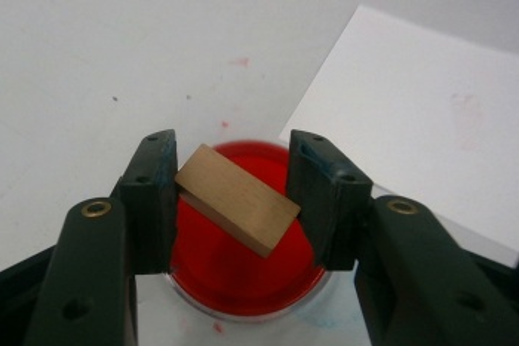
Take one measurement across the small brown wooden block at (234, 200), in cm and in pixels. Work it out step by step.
Real size: about 3.3 cm
Edge pixels: (183, 166), (284, 234)
Size in the image = sqrt((284 - 183)^2 + (234 - 166)^2) = 122 px
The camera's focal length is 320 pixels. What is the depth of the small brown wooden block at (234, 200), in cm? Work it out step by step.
Depth = focal length * real size / size in the image = 320 * 3.3 / 122 = 8.7 cm
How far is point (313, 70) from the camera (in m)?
0.180
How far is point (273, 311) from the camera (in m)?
0.121
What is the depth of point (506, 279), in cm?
6.2
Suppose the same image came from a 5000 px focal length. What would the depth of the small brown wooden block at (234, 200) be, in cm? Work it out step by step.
Depth = focal length * real size / size in the image = 5000 * 3.3 / 122 = 135.2 cm
